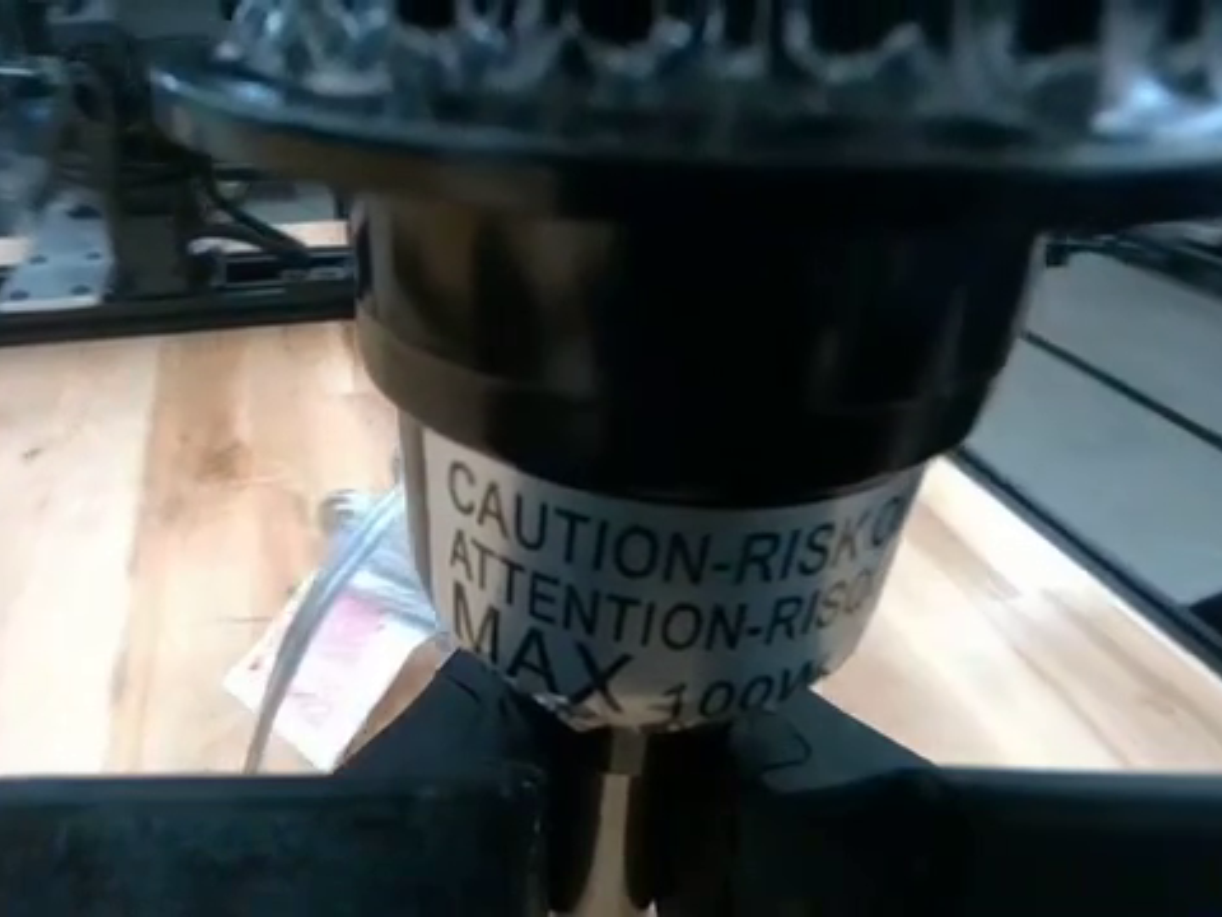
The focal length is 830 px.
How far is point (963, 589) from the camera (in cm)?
30.8
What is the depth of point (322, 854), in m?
0.04
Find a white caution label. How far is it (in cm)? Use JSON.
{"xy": [660, 612], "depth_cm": 5.9}
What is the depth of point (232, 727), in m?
0.24
